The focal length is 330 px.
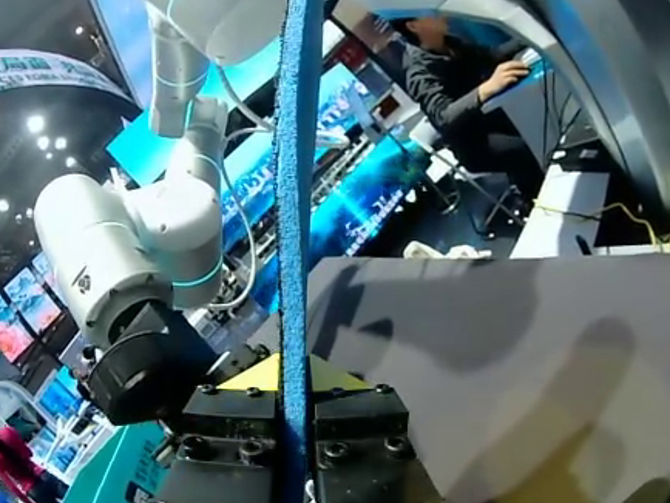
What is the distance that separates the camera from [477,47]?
116.5 cm

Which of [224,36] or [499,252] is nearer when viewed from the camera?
[224,36]

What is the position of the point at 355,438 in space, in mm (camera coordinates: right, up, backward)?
(6, -47, -72)

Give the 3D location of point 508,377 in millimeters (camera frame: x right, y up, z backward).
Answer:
(150, -108, -236)

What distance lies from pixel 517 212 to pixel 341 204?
4.504ft

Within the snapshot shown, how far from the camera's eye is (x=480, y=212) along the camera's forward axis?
1.892 m

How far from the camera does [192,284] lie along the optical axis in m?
0.353

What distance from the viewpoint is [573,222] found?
0.563 metres

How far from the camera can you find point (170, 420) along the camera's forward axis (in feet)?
0.611

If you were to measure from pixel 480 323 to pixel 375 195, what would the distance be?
235.6cm

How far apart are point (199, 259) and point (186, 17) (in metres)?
0.265

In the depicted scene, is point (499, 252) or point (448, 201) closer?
point (499, 252)

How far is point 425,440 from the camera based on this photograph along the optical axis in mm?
250

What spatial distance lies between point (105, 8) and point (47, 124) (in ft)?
6.533

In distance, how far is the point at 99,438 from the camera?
11.061 ft

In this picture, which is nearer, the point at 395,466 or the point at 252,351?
the point at 395,466

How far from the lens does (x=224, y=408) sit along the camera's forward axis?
0.075 meters
